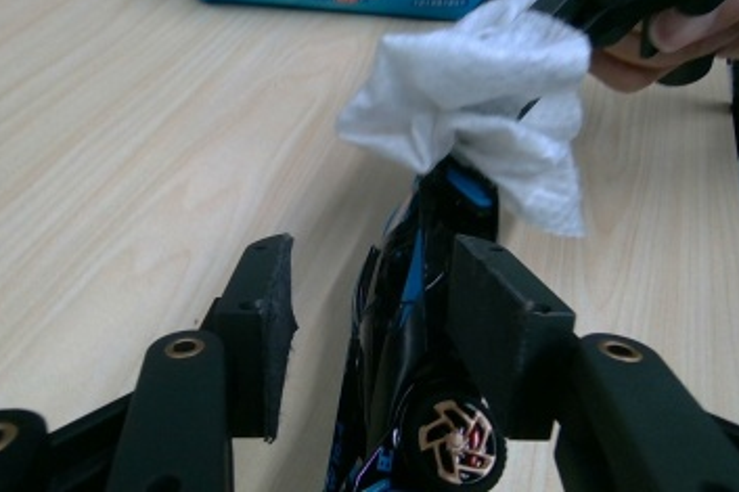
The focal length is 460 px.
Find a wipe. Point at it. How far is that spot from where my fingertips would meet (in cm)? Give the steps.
Where the fingertips would meet: at (371, 271), depth ~ 11.4 cm
Wipe: at (457, 78), depth ~ 10.7 cm
Ahead = object depth - fingertip depth = 10.7 - 11.4 = -0.7 cm
Right of the fingertips ~ 2.0 cm
Down from the fingertips ~ -4.6 cm
Straight-line distance = sqrt(ahead**2 + right**2 + down**2) = sqrt((-0.7)**2 + 2.0**2 + (-4.6)**2) = 5.1 cm
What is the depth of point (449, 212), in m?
0.116
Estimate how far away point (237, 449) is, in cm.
15.1
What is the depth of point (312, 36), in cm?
27.9
